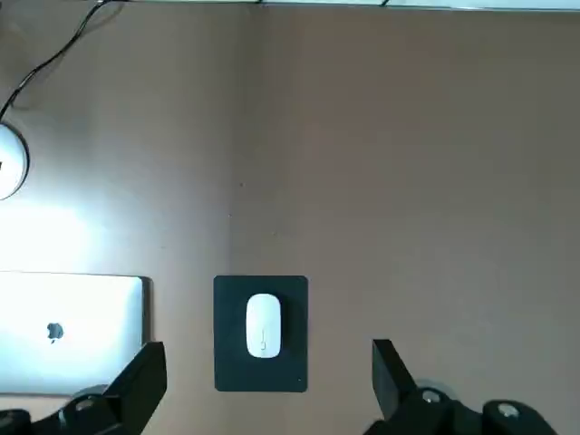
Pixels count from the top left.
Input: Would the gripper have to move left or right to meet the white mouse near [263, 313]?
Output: For the white mouse near [263, 313], it's left.
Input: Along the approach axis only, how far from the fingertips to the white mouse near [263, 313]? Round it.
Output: About 40cm, forward only.
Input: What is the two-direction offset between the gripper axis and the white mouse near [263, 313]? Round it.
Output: Shift 4cm left and 15cm down.
